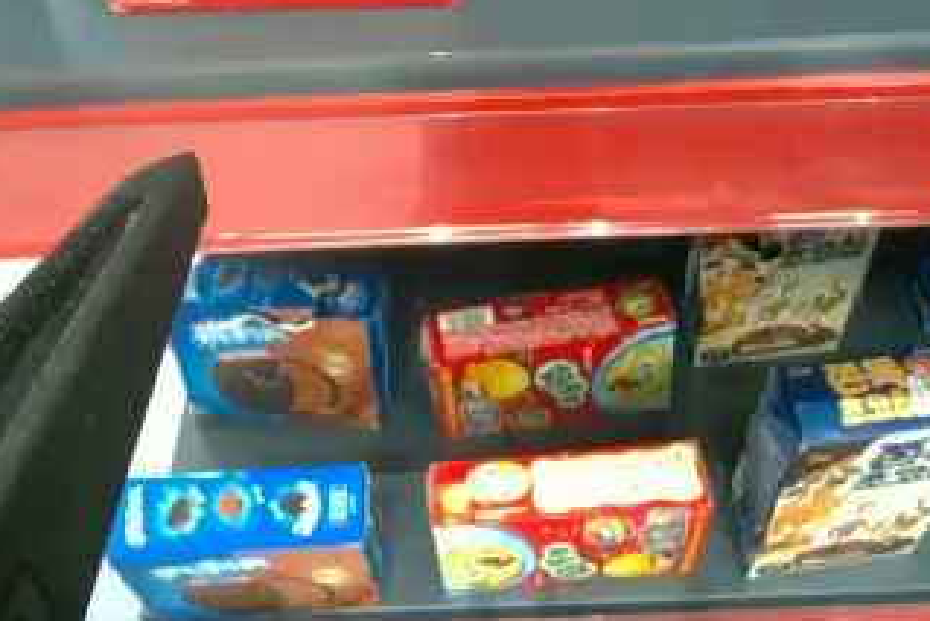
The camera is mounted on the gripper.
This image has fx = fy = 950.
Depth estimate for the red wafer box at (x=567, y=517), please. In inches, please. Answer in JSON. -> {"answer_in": 20.1}
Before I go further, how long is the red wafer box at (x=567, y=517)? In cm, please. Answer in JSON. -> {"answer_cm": 15.2}
